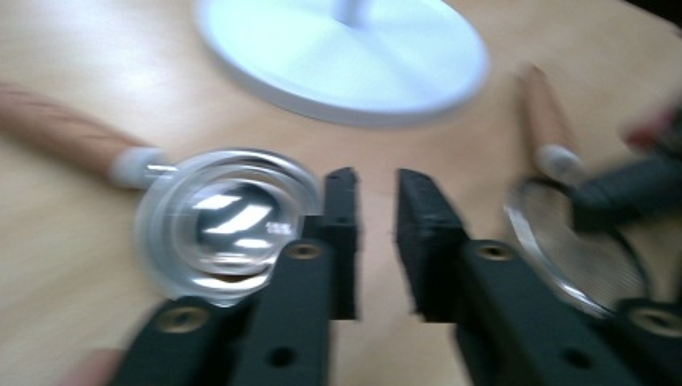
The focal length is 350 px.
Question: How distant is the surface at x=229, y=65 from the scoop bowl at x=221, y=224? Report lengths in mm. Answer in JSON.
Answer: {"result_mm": 109}

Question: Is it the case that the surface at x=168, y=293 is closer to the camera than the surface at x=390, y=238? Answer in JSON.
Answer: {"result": true}

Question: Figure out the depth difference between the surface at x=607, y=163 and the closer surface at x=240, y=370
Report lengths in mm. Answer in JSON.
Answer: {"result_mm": 176}

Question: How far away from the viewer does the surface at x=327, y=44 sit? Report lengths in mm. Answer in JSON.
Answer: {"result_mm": 233}

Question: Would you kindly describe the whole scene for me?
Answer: Two dark gripper fingers reach over a light wood-toned surface, with a shiny round metal utensil on the left and a ring-shaped utensil on the right, both with wooden handles. A round white base with a post stands at the top, and a dark object partly covers the utensil on the right. The picture is rather blurry.

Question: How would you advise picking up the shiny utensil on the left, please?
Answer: Grip it gently by its handle.

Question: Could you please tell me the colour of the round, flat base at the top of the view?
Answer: The round, flat base is white.

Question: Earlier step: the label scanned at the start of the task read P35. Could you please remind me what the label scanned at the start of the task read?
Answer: The label read P35.

